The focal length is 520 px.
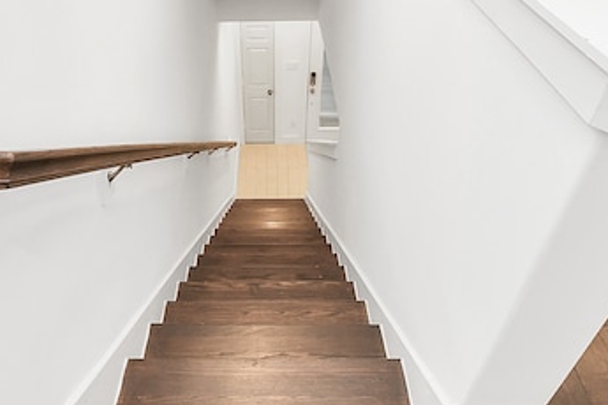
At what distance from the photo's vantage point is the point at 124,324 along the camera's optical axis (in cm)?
174

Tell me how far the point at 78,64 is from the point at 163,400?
1.06 m

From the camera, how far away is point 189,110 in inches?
124

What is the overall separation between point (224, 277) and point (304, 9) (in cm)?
254

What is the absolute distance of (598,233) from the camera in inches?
36.0

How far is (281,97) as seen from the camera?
662 centimetres

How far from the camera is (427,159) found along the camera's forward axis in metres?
1.46

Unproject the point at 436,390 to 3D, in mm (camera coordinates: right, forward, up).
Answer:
(350, 1492, -499)

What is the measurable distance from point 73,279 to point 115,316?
1.28 feet

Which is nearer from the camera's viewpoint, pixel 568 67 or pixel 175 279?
pixel 568 67

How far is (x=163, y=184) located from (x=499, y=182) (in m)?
1.67

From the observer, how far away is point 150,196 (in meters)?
2.12

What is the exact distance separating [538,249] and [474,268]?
262 millimetres

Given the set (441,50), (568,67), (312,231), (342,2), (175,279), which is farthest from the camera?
(312,231)

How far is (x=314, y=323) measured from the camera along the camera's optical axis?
212cm

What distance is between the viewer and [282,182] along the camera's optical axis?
21.8ft

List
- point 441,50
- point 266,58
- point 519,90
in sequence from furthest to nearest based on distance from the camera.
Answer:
1. point 266,58
2. point 441,50
3. point 519,90

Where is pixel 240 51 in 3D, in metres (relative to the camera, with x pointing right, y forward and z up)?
(-0.78, 6.07, 1.84)

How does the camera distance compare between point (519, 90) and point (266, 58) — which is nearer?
point (519, 90)

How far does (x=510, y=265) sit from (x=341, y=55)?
2345 mm

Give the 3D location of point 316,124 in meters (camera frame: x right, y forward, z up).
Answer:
(0.15, 6.93, 1.08)

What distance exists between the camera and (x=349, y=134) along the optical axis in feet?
9.46
